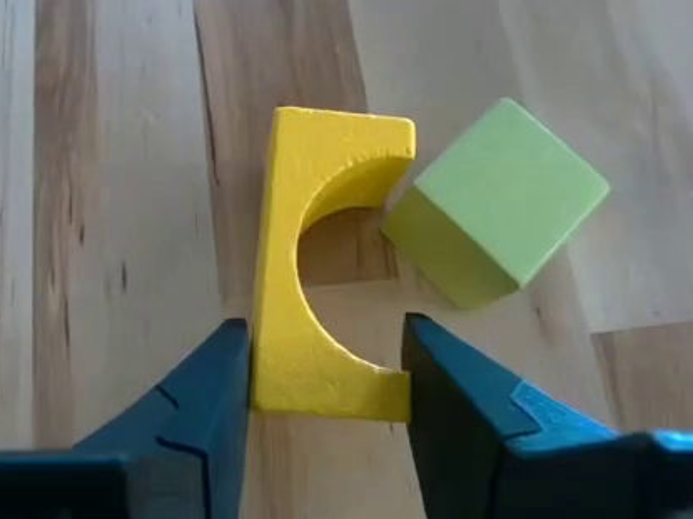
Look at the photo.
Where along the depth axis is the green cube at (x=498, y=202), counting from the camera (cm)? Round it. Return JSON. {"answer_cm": 11}
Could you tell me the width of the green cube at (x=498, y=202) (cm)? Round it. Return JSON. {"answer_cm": 3}
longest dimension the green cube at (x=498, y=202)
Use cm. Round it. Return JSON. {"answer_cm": 4}
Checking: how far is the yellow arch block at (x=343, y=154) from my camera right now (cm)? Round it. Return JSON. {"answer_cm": 11}
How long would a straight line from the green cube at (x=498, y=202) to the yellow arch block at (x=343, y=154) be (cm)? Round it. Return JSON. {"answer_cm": 3}
